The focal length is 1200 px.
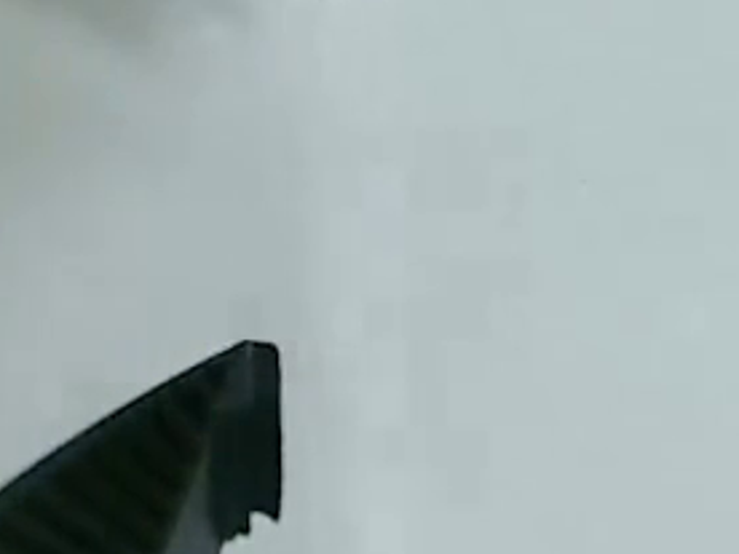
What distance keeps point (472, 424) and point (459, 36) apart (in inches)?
3.17

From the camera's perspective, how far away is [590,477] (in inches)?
10.18

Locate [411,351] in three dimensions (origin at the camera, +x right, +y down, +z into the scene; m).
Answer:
(0.009, 0.015, 0.251)

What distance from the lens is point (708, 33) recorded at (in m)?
0.250

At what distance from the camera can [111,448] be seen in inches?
4.47

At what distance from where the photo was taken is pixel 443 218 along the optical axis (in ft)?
0.813

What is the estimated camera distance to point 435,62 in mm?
244

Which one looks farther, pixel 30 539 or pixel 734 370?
pixel 734 370

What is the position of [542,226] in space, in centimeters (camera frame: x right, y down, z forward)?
(3.6, -1.1, 25.1)

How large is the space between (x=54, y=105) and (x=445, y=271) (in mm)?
85

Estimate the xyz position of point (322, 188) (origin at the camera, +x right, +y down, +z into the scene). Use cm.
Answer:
(-1.0, -1.8, 24.4)

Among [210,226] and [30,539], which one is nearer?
[30,539]

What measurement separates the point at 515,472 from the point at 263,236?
0.073 m

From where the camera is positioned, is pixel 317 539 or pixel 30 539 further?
pixel 317 539

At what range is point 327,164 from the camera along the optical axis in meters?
0.243

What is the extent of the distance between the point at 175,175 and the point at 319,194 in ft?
0.096

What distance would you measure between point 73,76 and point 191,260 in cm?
4.3

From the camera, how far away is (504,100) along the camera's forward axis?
247 millimetres

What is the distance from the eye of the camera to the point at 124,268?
0.241m

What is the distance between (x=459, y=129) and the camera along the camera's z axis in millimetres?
246
